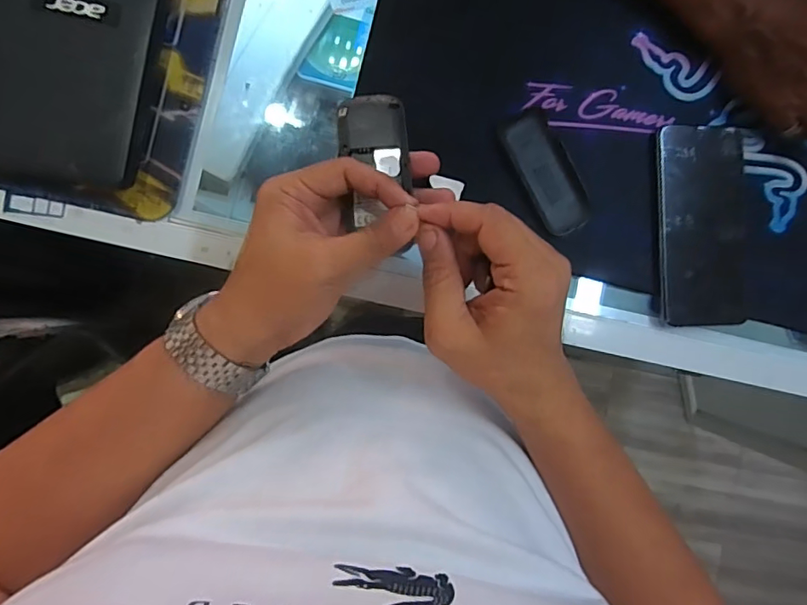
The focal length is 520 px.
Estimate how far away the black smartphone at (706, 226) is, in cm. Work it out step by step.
Edge pixels: (700, 126), (703, 326)
Real span across the view ≈ 17.1 cm
Span in the image = √((703 − 700)² + (326 − 126)²) = 200 px
Distance = focal length × real span / span in the image = 520 × 17.1 / 200 = 44.5 cm
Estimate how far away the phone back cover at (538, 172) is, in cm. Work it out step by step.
Edge pixels: (517, 117), (576, 230)
Real span across the view ≈ 10.4 cm
Span in the image = √((576 − 517)² + (230 − 117)²) = 127 px
Distance = focal length × real span / span in the image = 520 × 10.4 / 127 = 42.6 cm
